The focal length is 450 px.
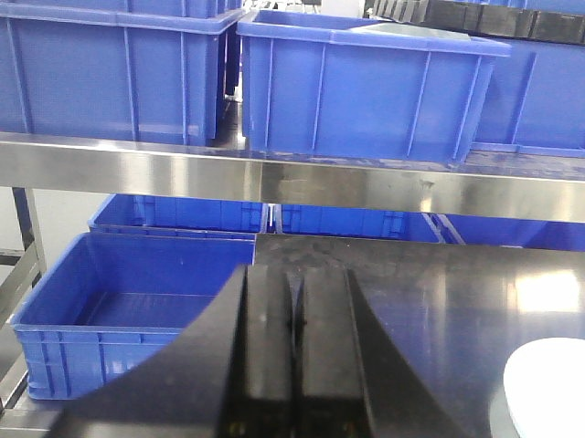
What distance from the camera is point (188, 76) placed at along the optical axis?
574mm

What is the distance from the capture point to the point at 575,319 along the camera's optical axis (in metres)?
0.48

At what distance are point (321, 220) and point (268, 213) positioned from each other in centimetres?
23.6

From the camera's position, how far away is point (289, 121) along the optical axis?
60.9 cm

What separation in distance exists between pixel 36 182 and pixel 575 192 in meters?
0.69

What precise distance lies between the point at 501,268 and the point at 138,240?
788 millimetres

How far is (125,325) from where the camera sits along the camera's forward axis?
3.342ft

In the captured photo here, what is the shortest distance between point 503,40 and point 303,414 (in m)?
0.74

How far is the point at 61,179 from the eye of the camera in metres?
0.57

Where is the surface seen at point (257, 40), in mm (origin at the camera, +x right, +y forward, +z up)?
(-30, 563, 200)

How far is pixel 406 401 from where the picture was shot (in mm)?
70

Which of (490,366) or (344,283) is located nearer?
(344,283)

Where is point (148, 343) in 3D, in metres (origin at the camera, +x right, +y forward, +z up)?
(-0.224, 0.763, -0.243)

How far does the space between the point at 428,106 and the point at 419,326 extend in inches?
11.81

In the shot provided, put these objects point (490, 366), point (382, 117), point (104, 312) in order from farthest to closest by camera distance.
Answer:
point (104, 312)
point (382, 117)
point (490, 366)

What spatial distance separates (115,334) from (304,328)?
0.75 m

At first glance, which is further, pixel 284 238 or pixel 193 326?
pixel 284 238

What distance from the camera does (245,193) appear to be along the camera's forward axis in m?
0.58

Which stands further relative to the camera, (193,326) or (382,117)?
(382,117)

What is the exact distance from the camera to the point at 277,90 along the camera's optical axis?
592 millimetres

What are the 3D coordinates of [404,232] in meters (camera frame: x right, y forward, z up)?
(0.395, 1.443, -0.103)

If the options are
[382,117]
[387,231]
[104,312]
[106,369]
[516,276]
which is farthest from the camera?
[387,231]

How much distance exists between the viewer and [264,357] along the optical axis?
0.09m
